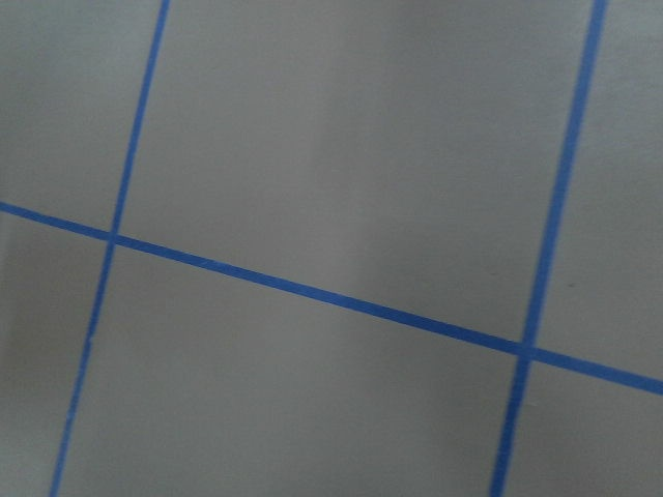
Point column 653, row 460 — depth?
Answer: About 13.2 inches
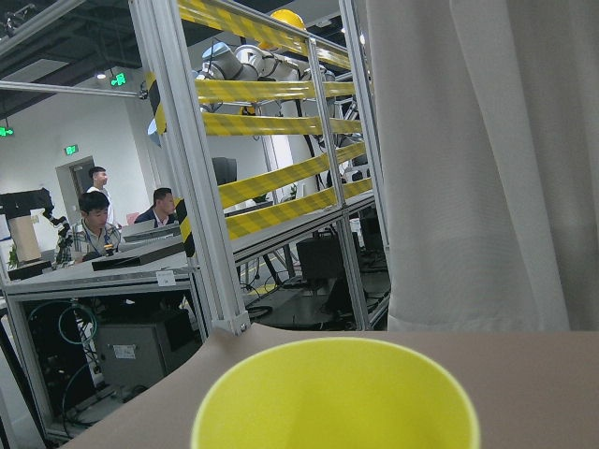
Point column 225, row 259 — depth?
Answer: About 19.8 inches
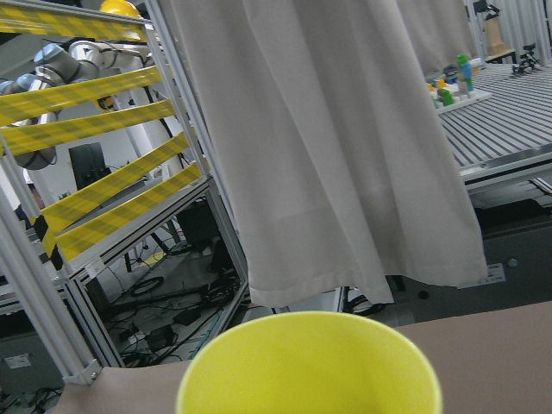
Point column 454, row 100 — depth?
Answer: About 66.1 inches
